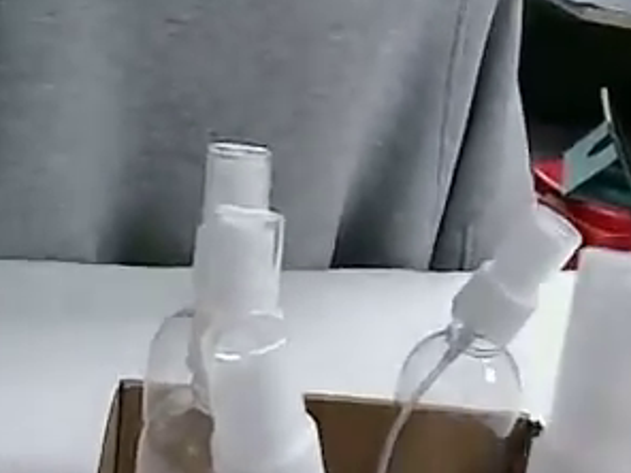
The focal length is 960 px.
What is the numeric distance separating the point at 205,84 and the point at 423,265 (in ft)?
0.601

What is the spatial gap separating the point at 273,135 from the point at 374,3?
0.267ft

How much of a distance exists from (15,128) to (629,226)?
1.397 meters

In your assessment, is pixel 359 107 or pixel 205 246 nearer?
pixel 205 246

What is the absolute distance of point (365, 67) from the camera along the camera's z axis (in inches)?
19.45

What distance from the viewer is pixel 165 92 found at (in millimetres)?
465

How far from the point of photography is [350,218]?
0.552 metres

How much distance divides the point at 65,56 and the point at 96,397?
0.482 ft

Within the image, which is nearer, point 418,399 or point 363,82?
point 418,399

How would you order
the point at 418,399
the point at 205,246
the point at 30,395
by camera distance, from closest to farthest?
1. the point at 205,246
2. the point at 418,399
3. the point at 30,395

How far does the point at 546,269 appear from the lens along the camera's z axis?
0.283 m

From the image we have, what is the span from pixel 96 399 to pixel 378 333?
15.3 cm

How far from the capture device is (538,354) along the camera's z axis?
0.510 metres

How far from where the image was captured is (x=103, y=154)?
471 millimetres

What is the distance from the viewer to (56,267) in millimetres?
502

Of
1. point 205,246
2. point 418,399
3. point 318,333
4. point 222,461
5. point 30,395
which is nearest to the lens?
point 222,461

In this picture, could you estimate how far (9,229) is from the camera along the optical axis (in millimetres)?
476

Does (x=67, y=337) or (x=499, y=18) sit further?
(x=499, y=18)

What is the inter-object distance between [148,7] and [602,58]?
1.724m

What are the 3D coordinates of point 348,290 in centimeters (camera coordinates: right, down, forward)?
(1.8, 3.0, 53.9)

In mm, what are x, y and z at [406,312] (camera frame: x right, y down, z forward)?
(50, 41, 527)

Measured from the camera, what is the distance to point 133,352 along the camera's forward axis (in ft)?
1.462

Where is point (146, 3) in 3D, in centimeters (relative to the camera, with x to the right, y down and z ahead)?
(-7.1, -9.9, 43.9)
